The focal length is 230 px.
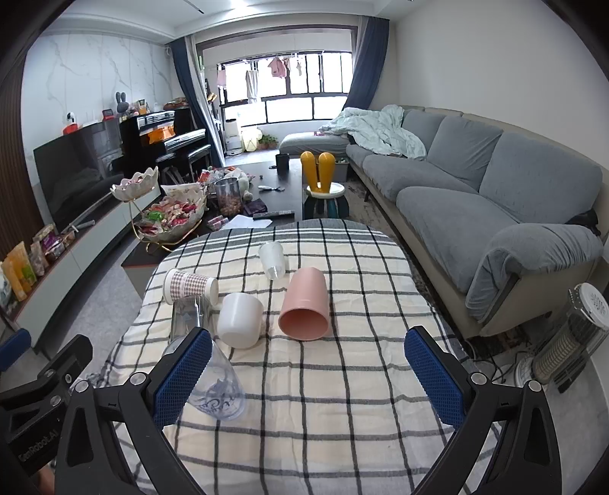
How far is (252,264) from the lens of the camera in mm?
502

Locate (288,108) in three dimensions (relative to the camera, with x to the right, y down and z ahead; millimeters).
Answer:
(-392, -3106, 3994)

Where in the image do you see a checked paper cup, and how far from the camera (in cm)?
(190, 288), 37.4 cm

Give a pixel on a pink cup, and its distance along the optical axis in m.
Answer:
[305,308], 0.309 m

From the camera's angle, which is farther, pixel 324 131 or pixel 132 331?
pixel 324 131

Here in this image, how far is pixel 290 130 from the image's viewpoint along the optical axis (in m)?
4.263

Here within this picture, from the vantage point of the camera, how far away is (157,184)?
6.592 feet

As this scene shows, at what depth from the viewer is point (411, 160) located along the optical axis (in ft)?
5.121

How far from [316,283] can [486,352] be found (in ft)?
2.892

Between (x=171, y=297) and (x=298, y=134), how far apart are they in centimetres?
285.5

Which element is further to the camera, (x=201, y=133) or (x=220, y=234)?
(x=201, y=133)

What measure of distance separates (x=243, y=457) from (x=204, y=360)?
22.0 centimetres

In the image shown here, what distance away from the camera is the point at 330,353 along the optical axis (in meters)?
0.327

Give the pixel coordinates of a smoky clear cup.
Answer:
[189,313]

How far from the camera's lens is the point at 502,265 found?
1.391 ft

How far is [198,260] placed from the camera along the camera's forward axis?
20.70 inches

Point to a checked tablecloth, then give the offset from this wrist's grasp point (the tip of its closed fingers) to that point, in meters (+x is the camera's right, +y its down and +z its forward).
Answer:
[342,400], offset (0.044, 0.144, 0.136)

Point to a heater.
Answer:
(570,339)

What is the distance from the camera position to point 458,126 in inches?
50.31

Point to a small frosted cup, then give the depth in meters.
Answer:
(271, 259), 0.453 meters

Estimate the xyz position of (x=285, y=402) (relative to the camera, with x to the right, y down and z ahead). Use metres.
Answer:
(-0.029, 0.183, 0.266)

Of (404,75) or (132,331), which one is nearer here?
(132,331)

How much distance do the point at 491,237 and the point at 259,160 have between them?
3.557 meters
